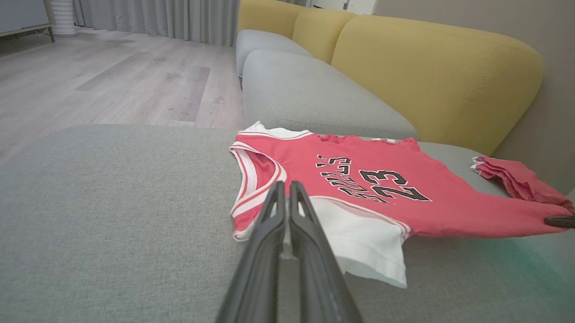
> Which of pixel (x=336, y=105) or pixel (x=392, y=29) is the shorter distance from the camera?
pixel (x=336, y=105)
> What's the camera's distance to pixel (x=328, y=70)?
48.4 inches
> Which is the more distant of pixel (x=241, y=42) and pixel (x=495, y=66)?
pixel (x=241, y=42)
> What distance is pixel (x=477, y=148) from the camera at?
31.8 inches
